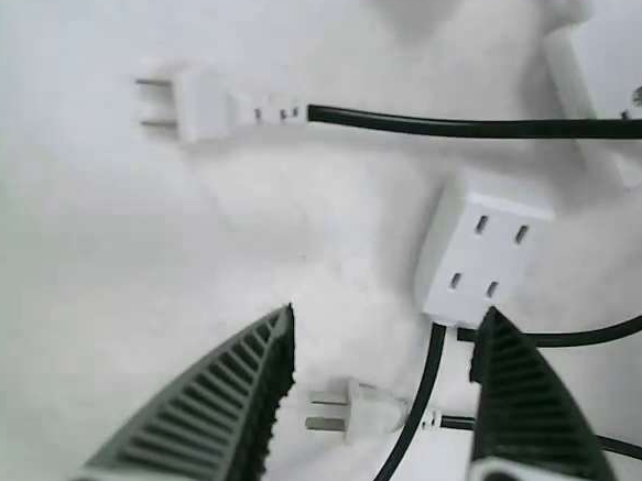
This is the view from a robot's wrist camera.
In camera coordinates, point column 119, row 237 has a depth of 6.0 inches.
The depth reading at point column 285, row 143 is 5.5 inches.
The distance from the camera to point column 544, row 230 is 5.9 inches.
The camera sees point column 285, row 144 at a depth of 5.5 inches.
